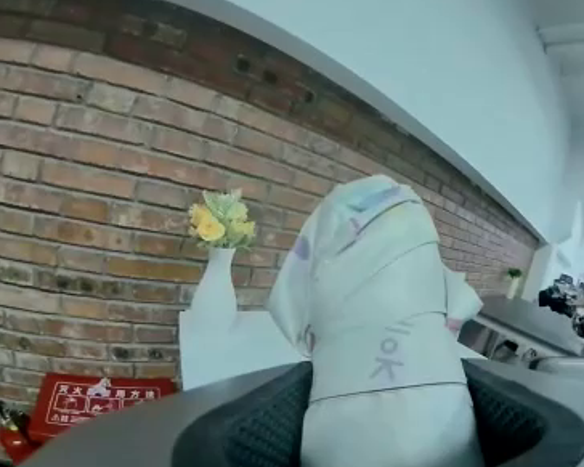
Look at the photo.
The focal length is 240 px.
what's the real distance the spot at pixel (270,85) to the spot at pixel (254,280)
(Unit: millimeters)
~507 millimeters
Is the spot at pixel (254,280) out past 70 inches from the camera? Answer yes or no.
no
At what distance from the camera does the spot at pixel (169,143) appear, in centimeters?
~54.8 centimeters
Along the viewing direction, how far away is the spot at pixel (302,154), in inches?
~26.2 inches
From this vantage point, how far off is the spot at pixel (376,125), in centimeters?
~72.6 centimeters
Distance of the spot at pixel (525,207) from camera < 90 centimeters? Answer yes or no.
no
